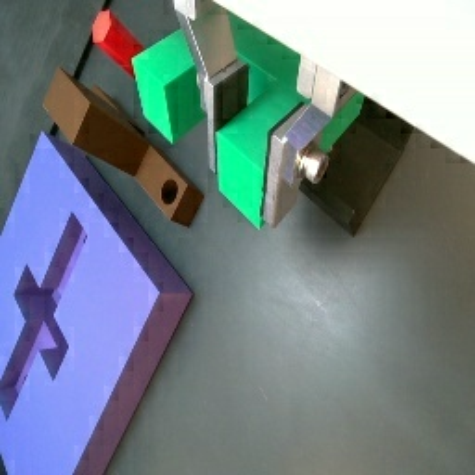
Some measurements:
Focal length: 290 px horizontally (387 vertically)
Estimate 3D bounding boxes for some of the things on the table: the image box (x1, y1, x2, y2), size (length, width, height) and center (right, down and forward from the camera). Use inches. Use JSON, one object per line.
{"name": "brown plastic block", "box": [135, 147, 204, 226], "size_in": [2.4, 1.2, 1.2], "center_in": [-2.6, -1.4, 11.5]}

